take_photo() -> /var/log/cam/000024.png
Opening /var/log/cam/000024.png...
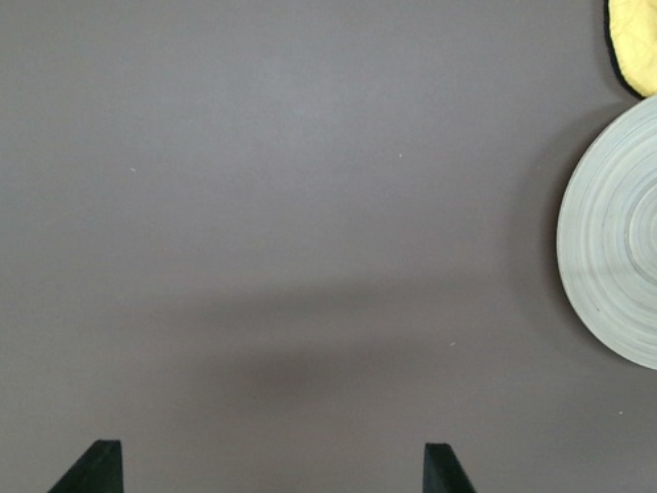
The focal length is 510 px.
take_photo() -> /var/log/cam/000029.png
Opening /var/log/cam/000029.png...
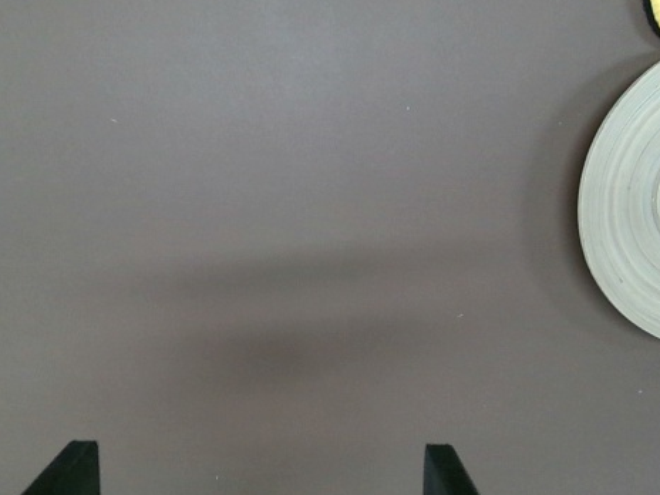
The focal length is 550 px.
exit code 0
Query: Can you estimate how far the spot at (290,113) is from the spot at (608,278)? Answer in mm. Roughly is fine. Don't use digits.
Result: three hundred forty-one millimetres
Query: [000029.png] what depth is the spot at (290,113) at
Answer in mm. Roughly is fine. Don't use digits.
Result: five hundred nineteen millimetres
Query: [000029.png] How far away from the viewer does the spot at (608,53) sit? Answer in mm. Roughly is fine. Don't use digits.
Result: five hundred twenty-seven millimetres
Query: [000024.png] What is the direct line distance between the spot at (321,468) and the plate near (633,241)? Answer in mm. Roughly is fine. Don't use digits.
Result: four hundred eighteen millimetres
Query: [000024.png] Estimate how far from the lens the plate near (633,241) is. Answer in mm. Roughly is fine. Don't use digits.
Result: five hundred forty-two millimetres
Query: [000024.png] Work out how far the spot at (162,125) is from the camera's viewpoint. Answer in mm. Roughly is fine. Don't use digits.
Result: five hundred twenty-four millimetres
